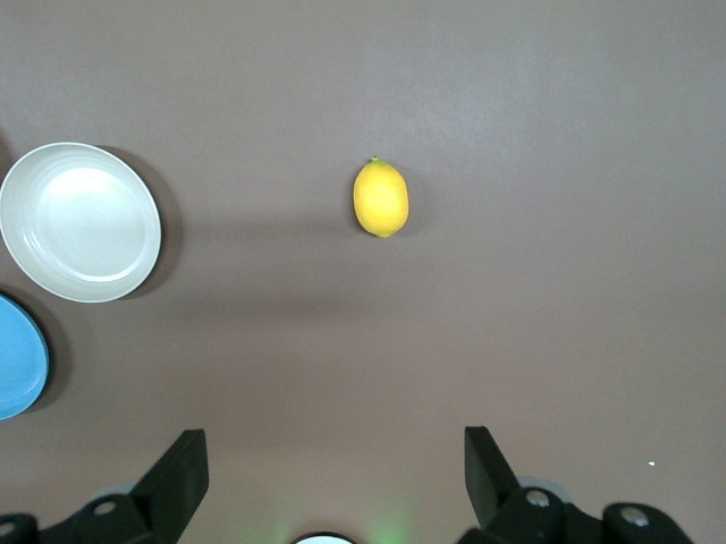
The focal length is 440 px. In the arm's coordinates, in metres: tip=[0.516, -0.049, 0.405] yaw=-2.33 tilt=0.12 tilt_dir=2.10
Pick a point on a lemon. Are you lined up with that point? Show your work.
Lemon: at (379, 187)
Spot straight below the gripper: (364, 246)
Error right in the picture ≈ 0.018 m
Error up in the picture ≈ 0.075 m
Picture right, in the arm's axes = (cos(yaw), sin(yaw)) = (cos(-2.33), sin(-2.33)) = (-0.688, -0.725)
Picture up, in the arm's axes = (-sin(yaw), cos(yaw)) = (0.725, -0.688)
Move = error right · picture right + error up · picture up = 0.018 · (-0.688, -0.725) + 0.075 · (0.725, -0.688) = (0.042, -0.065) m
Target = tip + move = (0.516, -0.049) + (0.042, -0.065) = (0.558, -0.114) m
Length of the move = √(0.042² + (-0.065)²) = 0.077 m
Lined up (within 0.02 m)? 0.077 ≥ 0.02, so no
